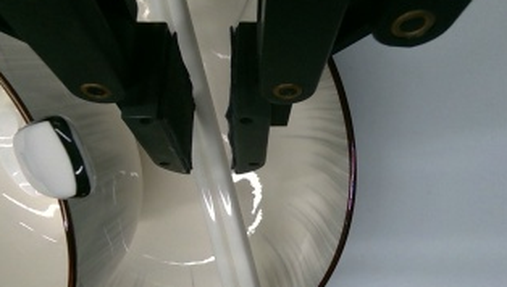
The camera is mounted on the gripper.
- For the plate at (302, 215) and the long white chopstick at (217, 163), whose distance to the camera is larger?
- The plate.
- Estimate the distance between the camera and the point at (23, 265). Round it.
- About 0.14 m.
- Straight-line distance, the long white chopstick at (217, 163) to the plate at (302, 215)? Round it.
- About 0.05 m.
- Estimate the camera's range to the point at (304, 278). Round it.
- About 0.13 m.
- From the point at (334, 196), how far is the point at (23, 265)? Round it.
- About 0.13 m.
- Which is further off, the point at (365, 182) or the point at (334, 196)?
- The point at (365, 182).
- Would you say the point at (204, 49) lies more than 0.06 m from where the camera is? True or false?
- True.
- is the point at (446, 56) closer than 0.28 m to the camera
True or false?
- True.
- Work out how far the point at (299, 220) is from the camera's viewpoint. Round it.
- About 0.14 m.
